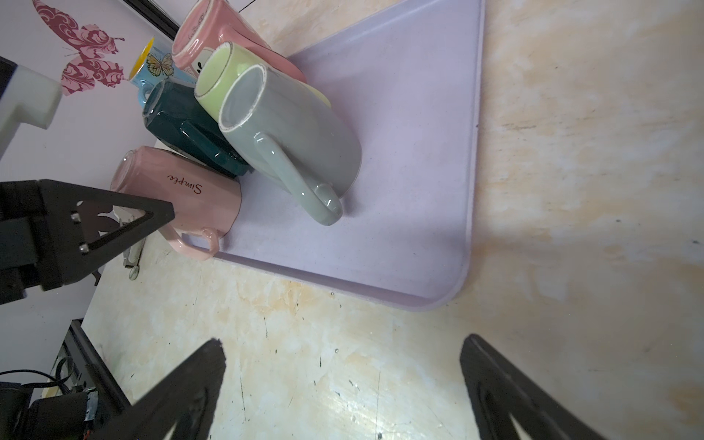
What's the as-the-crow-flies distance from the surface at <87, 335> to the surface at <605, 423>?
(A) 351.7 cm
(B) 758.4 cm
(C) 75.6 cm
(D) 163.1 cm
C
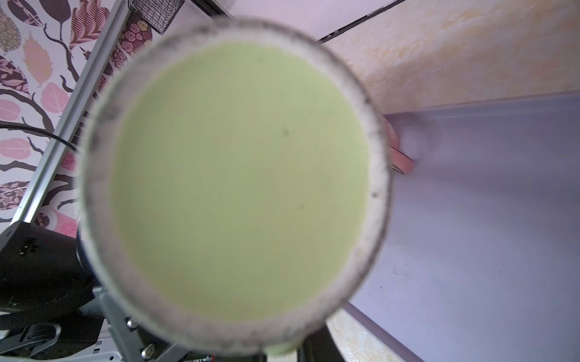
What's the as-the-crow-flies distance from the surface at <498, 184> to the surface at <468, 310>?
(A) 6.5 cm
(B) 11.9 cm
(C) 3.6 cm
B
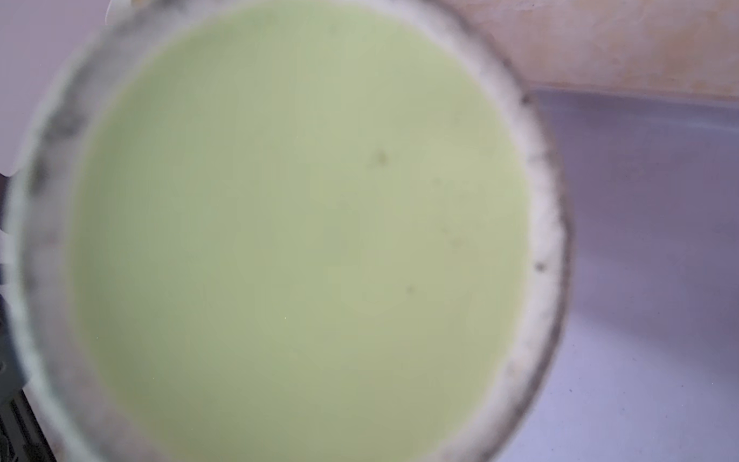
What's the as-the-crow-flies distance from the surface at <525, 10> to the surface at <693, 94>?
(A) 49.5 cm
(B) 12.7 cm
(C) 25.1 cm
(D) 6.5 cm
B
